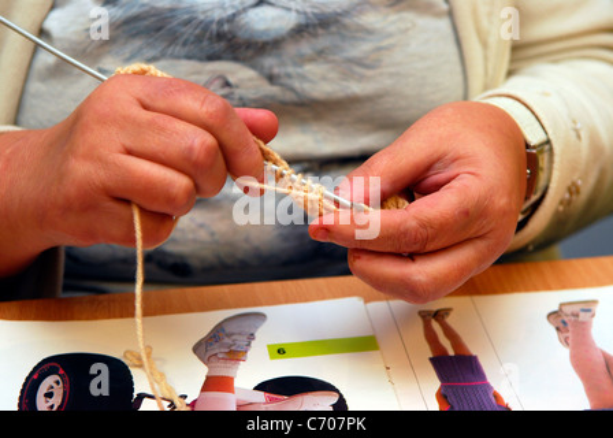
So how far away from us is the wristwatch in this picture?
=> about 444 mm
